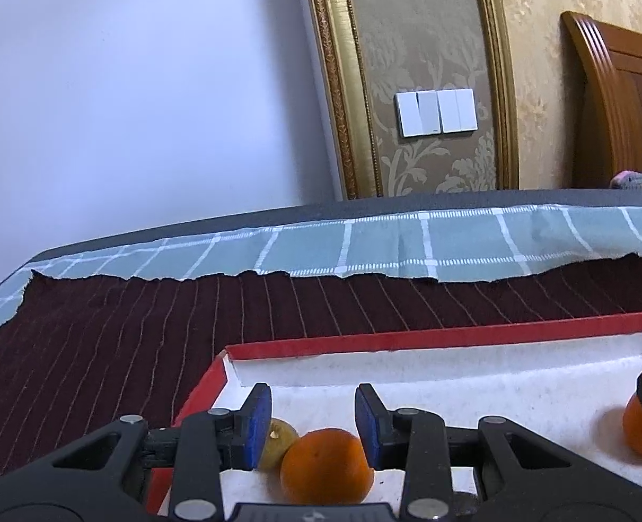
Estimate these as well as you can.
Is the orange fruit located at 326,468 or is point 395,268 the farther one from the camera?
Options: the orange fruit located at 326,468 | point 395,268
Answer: point 395,268
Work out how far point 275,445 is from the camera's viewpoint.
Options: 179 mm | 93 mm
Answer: 179 mm
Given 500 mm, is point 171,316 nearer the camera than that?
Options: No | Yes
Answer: Yes
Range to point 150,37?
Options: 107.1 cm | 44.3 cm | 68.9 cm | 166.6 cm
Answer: 68.9 cm
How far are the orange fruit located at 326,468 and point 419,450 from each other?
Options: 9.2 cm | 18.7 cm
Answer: 9.2 cm
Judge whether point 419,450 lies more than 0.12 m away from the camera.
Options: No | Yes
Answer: No
